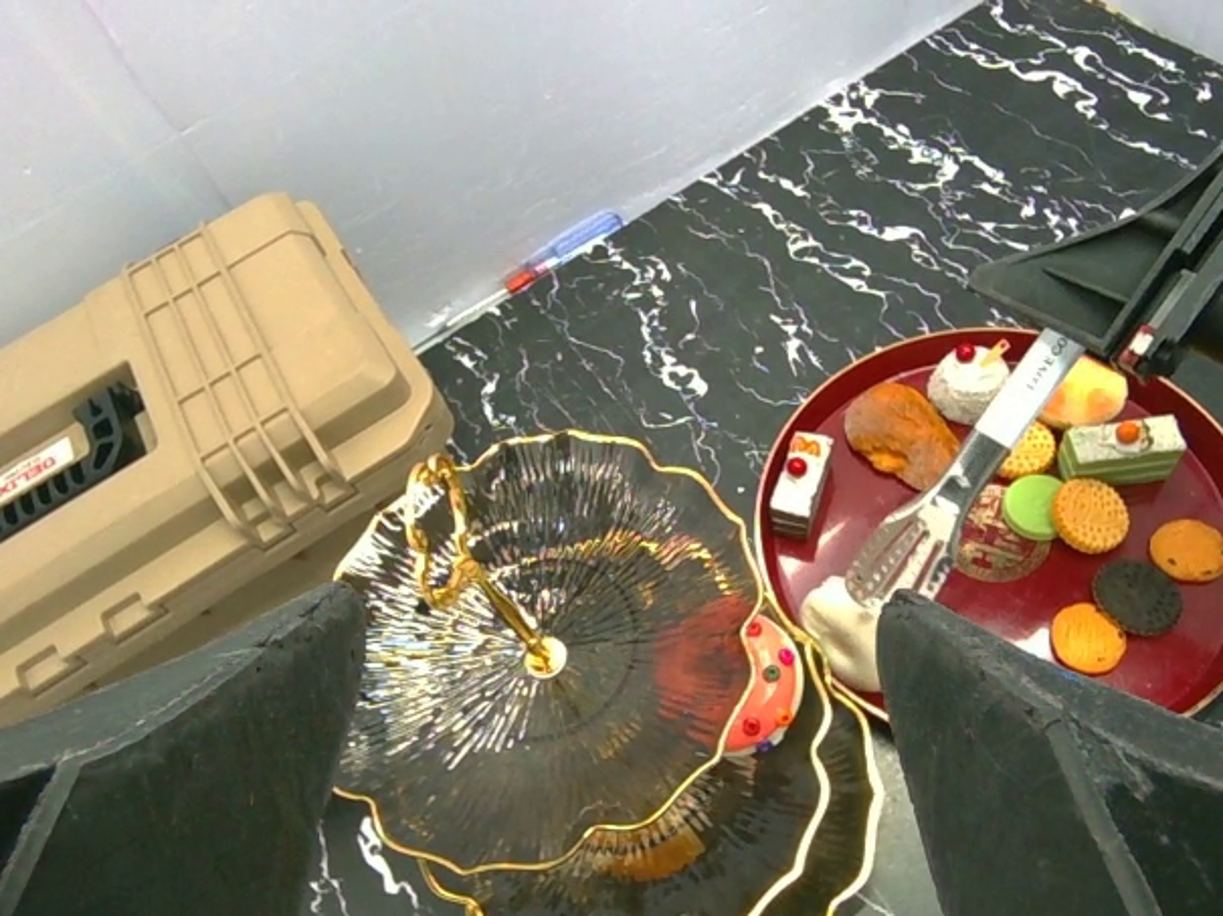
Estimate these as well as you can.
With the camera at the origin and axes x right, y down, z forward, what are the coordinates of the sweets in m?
(0.285, 0.014, 0.540)

